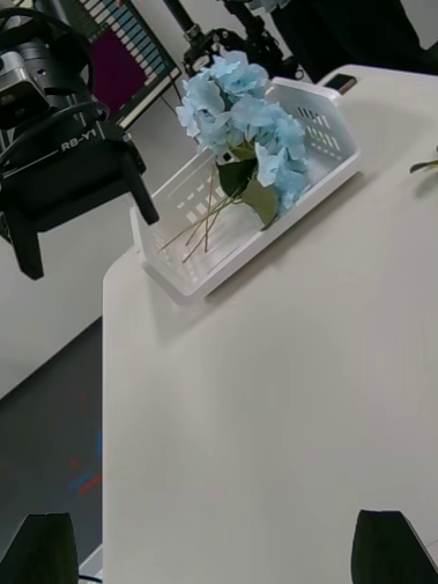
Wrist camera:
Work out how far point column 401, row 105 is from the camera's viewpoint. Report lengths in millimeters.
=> 727 millimeters.
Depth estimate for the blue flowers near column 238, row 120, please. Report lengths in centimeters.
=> 63.3 centimeters.
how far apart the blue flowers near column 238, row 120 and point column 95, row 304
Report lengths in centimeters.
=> 229.9 centimeters.
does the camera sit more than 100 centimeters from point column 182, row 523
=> Nope.
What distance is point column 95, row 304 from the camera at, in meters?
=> 2.769 meters.
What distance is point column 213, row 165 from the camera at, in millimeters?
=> 855 millimeters.
